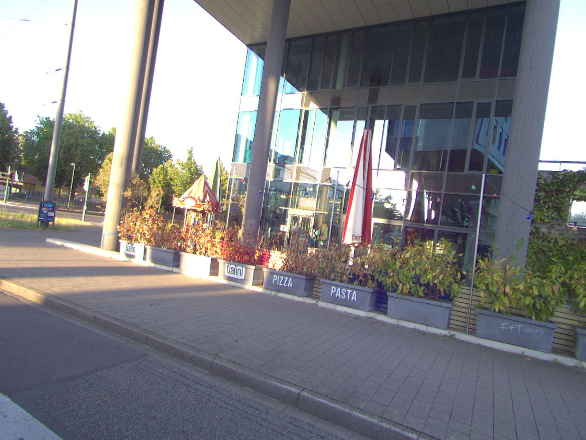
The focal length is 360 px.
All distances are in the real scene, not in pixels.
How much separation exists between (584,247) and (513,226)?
11878mm

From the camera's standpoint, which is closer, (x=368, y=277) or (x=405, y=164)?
(x=368, y=277)

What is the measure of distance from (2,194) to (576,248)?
171ft

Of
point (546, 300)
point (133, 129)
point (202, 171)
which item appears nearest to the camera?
point (546, 300)

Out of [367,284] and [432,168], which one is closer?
[367,284]

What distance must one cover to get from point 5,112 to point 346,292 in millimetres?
62177

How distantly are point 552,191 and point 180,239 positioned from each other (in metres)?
16.6

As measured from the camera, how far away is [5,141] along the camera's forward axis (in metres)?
49.5

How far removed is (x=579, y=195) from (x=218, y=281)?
16575mm

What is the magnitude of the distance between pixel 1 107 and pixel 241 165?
50.3m

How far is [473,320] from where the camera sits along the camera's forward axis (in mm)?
6247

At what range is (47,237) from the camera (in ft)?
45.4

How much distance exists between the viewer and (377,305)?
6.83 m

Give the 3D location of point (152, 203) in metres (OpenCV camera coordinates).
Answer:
(-4.61, -0.52, 11.80)

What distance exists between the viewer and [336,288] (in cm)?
676

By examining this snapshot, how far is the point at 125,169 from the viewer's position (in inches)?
452

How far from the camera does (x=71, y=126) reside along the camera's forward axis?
58211 mm

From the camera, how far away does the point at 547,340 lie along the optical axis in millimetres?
5163

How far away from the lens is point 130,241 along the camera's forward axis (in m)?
10.0

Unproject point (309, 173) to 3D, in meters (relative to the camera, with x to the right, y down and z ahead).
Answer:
(0.77, -2.09, 17.10)

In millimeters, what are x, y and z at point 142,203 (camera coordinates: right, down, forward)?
(-5073, -531, 12100)

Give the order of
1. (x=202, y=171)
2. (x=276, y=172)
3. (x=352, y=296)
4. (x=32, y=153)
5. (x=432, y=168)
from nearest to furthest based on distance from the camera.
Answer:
(x=352, y=296)
(x=432, y=168)
(x=276, y=172)
(x=202, y=171)
(x=32, y=153)
